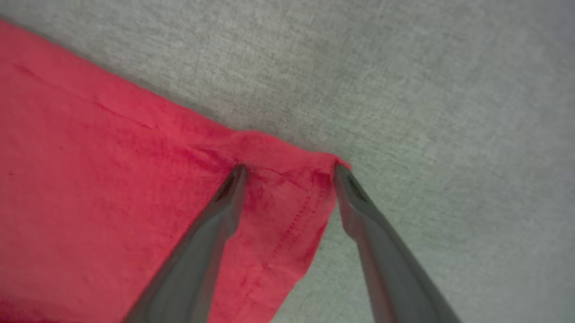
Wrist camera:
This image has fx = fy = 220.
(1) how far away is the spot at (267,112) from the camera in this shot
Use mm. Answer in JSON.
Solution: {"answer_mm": 88}
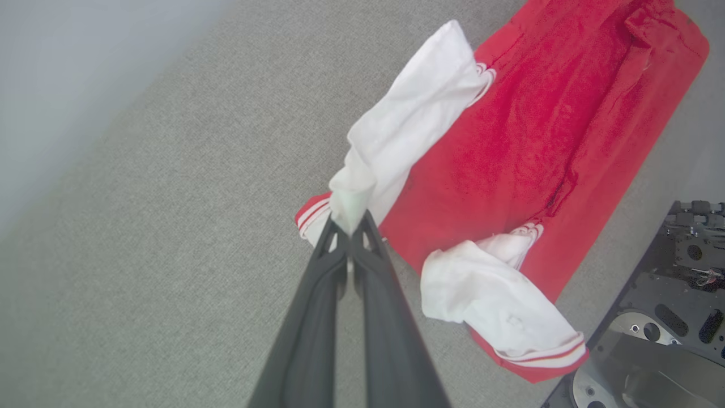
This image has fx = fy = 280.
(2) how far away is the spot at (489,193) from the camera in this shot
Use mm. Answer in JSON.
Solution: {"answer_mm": 234}
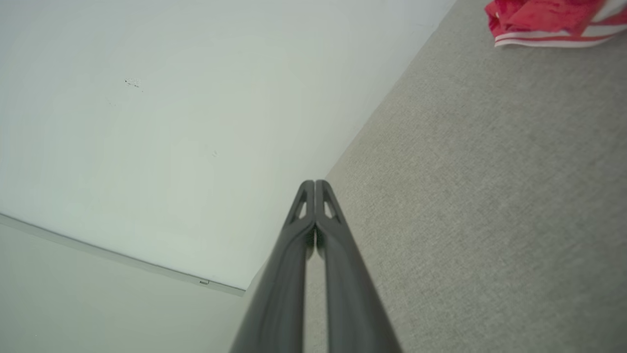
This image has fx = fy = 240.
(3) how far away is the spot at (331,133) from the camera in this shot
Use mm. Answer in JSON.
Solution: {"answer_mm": 659}
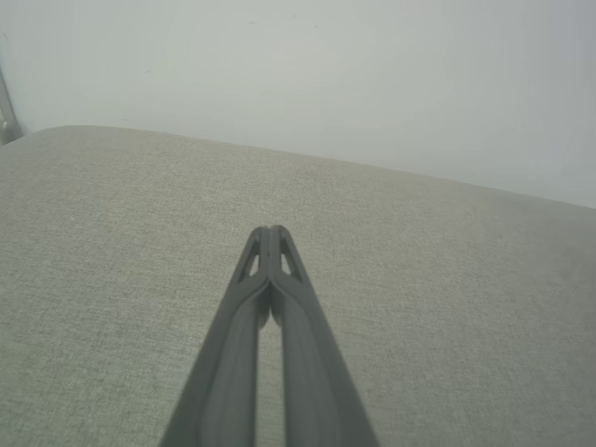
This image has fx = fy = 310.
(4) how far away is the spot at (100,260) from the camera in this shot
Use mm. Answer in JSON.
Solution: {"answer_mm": 233}
